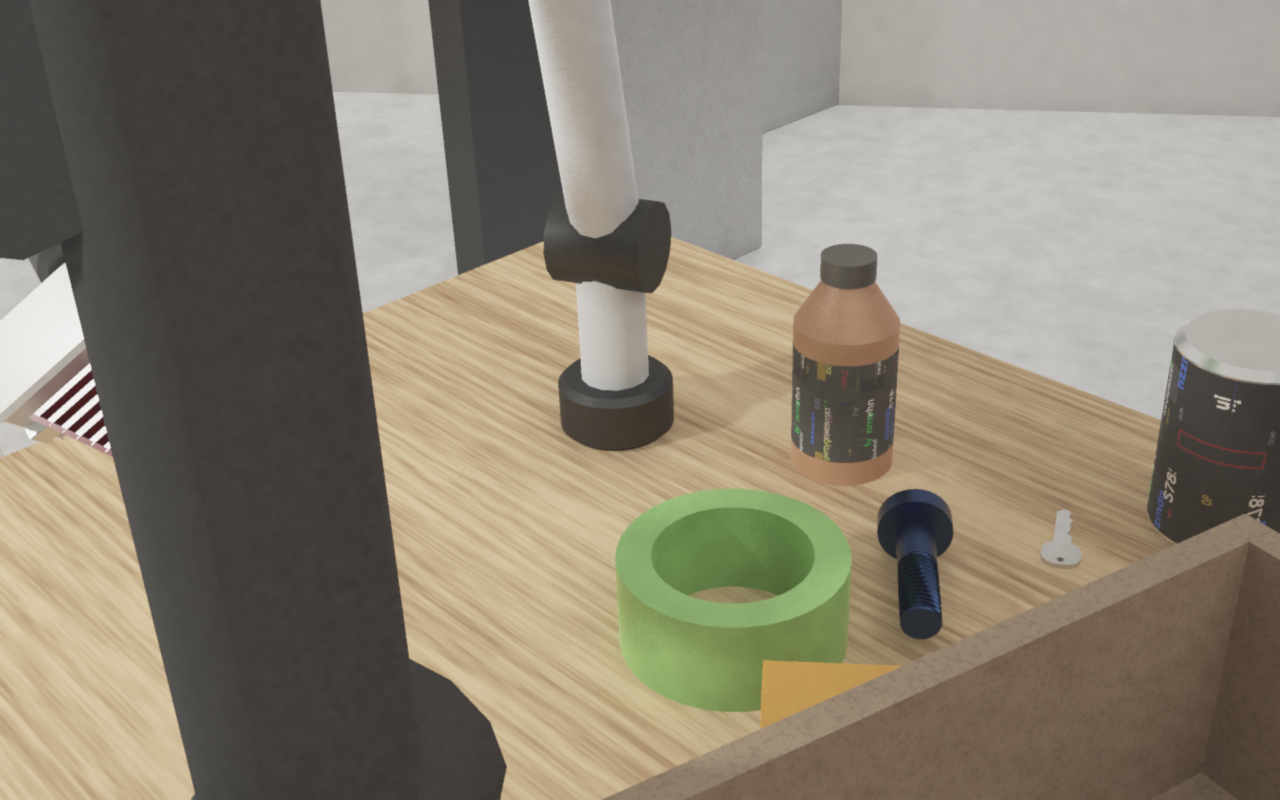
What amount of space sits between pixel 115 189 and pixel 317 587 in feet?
0.347

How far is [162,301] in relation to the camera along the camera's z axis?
297mm

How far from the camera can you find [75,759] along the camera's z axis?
0.639m

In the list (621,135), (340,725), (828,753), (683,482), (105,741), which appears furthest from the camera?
(683,482)

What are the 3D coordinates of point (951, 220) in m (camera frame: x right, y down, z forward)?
(0.576, -0.332, 2.682)

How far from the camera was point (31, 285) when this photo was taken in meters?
2.580

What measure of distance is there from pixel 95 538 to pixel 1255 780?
0.585m

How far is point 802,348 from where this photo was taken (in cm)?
78.0

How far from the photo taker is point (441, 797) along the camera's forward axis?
1.342 ft

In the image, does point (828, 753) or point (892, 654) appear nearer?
point (828, 753)

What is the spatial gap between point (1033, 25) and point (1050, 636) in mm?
2834

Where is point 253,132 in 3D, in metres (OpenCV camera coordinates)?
(-0.077, -0.053, 0.288)

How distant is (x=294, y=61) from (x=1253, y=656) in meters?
0.440

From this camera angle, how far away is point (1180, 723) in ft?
1.894

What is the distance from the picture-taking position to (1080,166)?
2.894m

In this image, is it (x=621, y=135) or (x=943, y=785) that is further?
(x=621, y=135)

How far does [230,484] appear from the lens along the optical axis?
32.1 centimetres

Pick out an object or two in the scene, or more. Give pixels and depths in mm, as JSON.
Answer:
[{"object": "key", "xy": [1061, 545], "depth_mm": 745}, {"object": "bolt", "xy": [916, 550], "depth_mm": 703}]
